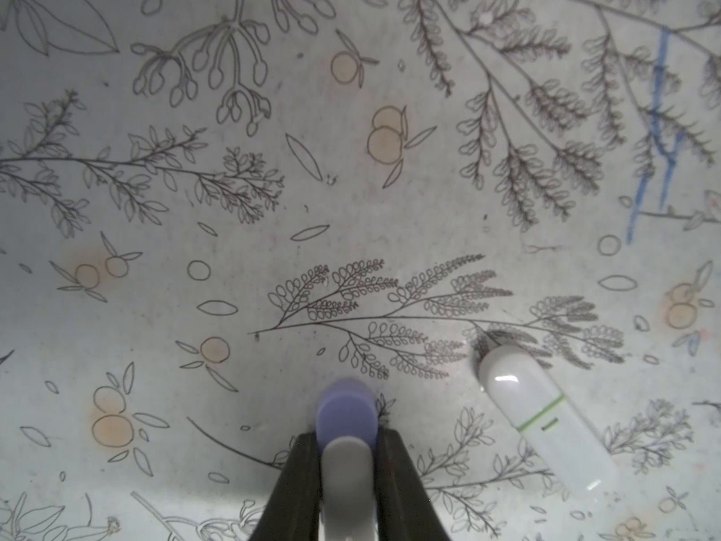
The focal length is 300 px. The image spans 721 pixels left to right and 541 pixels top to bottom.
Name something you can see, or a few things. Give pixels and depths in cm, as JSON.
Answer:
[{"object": "purple cap", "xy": [344, 415], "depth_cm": 8.4}]

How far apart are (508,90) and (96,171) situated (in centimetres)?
10.4

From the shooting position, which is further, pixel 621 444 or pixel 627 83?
pixel 621 444

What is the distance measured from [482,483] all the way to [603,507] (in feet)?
0.139

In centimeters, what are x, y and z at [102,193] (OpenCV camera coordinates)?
(-6.6, -1.9, 7.4)

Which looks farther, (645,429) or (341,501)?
(645,429)

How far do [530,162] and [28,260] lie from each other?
134mm

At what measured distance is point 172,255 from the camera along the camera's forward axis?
7.8 centimetres

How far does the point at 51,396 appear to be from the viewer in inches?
3.26

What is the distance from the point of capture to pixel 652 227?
3.39 inches

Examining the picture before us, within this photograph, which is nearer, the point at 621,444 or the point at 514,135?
the point at 514,135

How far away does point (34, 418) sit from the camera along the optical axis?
84mm

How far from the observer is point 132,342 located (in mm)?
82

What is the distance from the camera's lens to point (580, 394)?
3.75 inches

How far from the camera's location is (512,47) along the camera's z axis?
0.244 feet

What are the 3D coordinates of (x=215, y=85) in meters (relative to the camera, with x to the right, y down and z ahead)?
(-0.035, -0.042, 0.071)

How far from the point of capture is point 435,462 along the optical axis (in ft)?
0.316

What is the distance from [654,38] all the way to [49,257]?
0.524 feet
